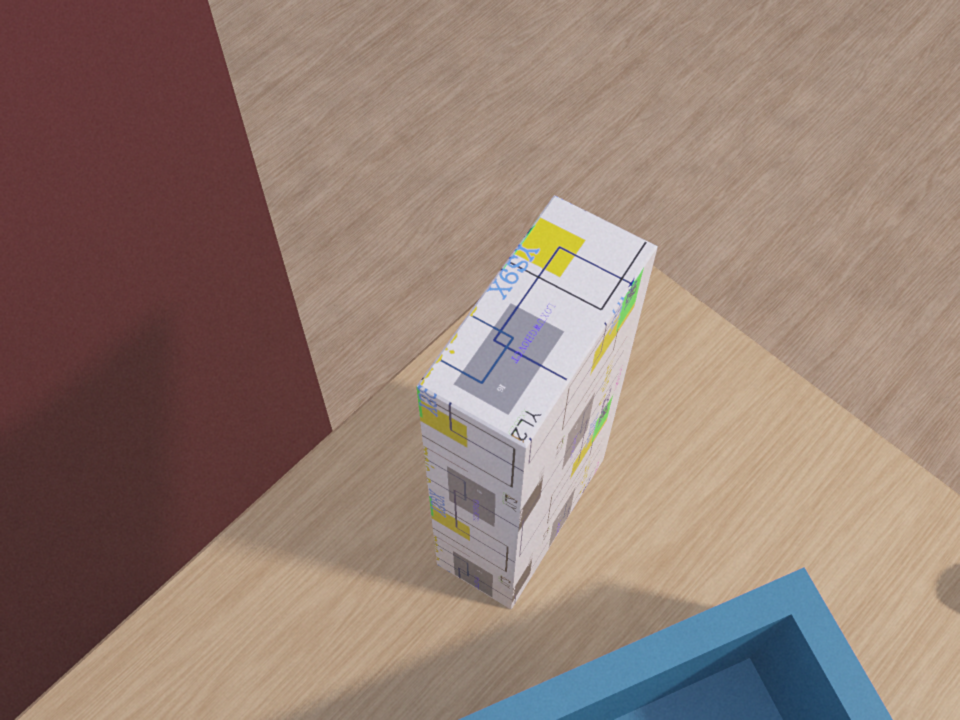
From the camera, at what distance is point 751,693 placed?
46.7 centimetres

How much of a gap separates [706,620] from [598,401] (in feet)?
0.30

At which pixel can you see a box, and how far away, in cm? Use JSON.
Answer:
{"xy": [530, 396], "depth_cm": 33.4}

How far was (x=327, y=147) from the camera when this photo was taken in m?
1.72

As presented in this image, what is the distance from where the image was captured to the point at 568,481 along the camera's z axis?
447 millimetres

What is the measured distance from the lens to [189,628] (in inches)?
19.03

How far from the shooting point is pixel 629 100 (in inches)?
69.46

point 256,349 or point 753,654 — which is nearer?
point 753,654

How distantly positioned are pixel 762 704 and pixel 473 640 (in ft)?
0.41

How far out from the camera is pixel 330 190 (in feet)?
5.52

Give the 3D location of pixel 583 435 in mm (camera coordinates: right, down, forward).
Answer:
(39, 29, 421)

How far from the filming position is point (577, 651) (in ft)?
1.57

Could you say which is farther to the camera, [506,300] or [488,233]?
[488,233]

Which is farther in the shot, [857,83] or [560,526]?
[857,83]

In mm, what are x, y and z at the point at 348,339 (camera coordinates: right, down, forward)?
(-186, -29, 1562)

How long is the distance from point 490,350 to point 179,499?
97.6 cm

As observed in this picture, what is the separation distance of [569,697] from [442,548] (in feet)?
0.32

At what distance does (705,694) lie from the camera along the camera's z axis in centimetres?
46.7
